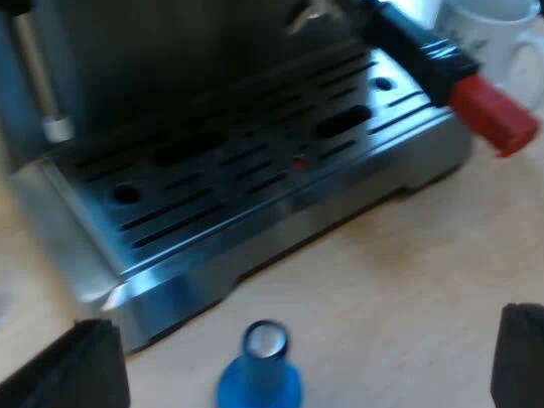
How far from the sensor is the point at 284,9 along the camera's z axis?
0.456m

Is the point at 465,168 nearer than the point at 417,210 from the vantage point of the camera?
No

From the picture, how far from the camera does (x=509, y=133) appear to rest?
0.297 m

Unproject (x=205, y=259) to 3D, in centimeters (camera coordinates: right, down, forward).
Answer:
(-4.0, 3.3, 36.3)

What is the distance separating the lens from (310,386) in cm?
36.9

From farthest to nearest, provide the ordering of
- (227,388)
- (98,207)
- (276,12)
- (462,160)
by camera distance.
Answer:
(462,160) → (276,12) → (98,207) → (227,388)

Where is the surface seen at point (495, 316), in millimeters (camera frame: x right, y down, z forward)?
(153, 77, 413)

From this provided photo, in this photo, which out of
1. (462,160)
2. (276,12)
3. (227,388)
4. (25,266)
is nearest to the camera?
(227,388)

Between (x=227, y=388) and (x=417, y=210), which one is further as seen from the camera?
(x=417, y=210)

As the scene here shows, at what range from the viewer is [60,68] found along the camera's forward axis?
14.79 inches

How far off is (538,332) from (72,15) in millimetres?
333

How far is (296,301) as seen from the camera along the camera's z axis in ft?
1.342

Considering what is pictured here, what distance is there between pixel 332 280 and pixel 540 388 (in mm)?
325

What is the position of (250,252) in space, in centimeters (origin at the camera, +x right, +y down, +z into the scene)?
(-1.4, 3.0, 38.4)

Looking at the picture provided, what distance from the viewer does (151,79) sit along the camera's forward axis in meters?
0.421

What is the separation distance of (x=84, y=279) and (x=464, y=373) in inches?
9.41

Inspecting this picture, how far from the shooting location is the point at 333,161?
1.386ft

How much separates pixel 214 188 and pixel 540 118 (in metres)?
0.341

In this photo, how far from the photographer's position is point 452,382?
37.8 cm

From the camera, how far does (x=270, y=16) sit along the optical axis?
0.451 meters

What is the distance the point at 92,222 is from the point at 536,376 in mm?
310

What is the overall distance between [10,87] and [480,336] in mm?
330

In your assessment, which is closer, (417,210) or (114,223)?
(114,223)
